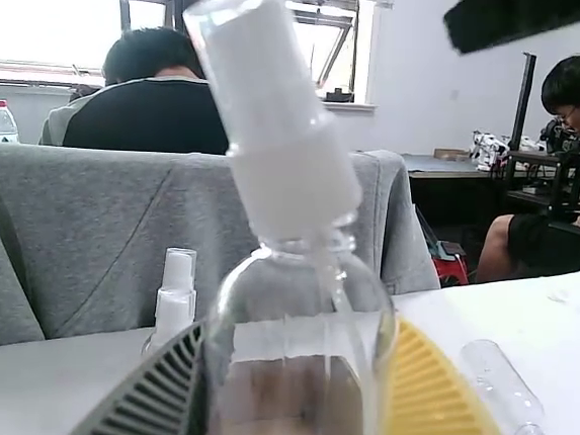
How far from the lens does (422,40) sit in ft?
9.420

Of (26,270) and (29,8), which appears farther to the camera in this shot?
(29,8)

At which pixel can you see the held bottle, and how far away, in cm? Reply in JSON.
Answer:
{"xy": [298, 336], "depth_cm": 9.2}

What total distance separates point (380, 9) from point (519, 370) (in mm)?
2724

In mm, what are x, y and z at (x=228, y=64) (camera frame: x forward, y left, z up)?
(82, 11, 27)

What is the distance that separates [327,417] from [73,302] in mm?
431

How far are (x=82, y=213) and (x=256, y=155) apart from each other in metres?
0.391

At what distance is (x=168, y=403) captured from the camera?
0.089 m

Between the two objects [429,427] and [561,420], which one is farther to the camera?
[561,420]

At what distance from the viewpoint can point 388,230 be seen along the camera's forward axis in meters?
0.549

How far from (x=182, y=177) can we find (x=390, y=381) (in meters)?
0.378

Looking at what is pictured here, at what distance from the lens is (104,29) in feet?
7.948

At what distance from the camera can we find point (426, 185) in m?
2.192

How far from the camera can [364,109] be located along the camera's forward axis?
113.22 inches

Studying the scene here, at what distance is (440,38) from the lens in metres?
2.895

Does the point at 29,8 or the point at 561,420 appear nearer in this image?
the point at 561,420

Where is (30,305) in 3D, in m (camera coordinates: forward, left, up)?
(0.448, 0.256, -0.086)

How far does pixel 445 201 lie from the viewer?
2227mm
